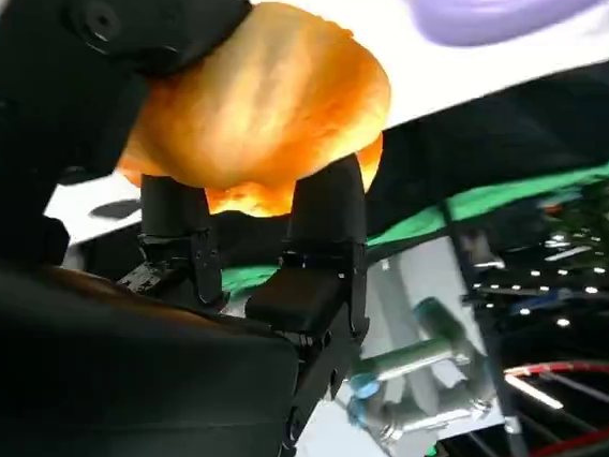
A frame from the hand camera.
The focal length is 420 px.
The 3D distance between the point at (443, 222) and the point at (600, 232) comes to 3.864 meters.
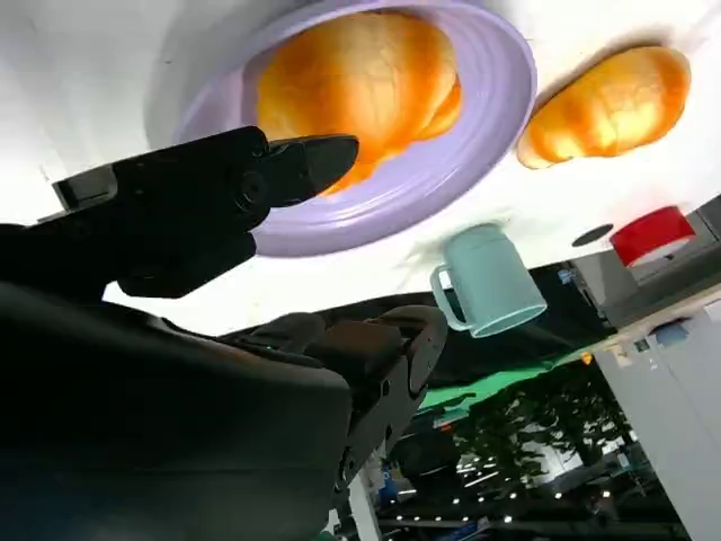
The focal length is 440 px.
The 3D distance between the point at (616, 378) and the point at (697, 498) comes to 0.664 meters.
